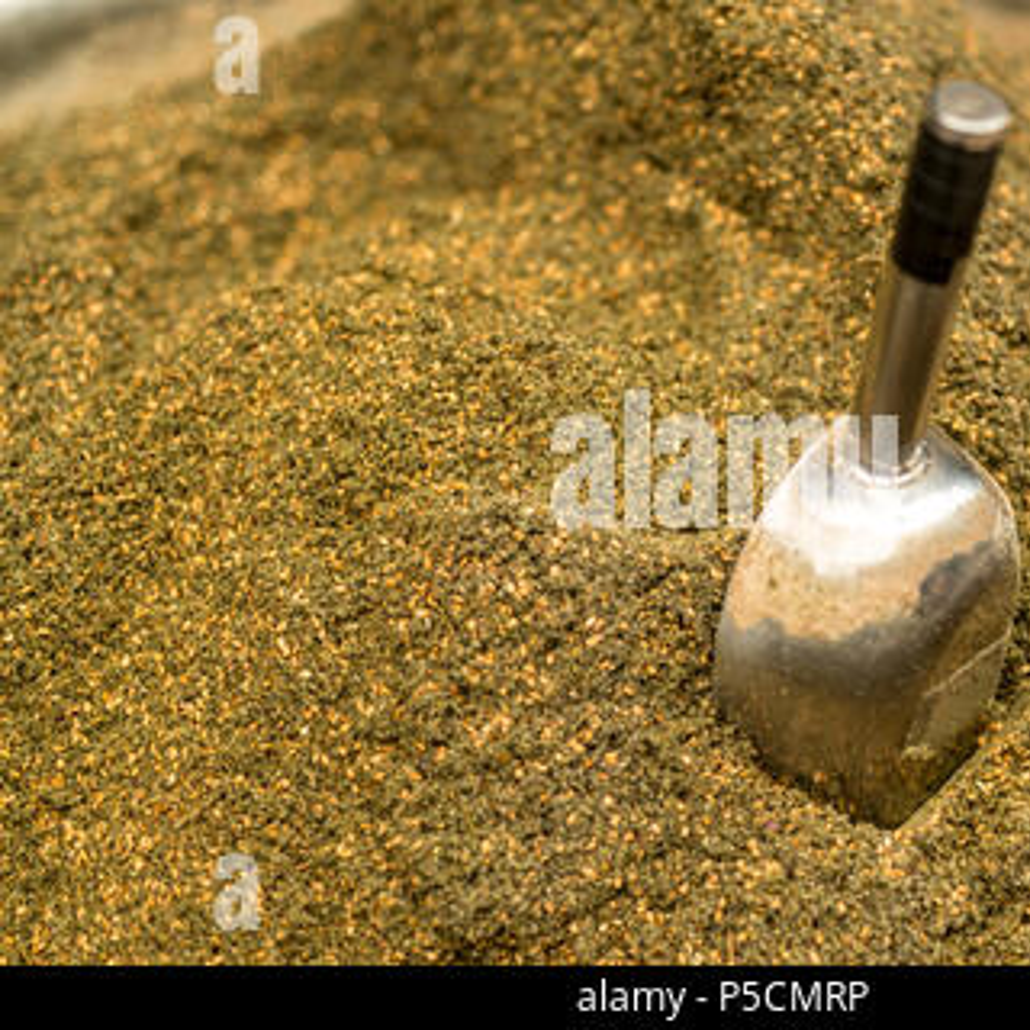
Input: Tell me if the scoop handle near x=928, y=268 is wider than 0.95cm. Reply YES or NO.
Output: YES.
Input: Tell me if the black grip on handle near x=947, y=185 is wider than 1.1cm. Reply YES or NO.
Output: YES.
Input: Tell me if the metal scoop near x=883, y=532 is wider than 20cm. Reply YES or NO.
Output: NO.
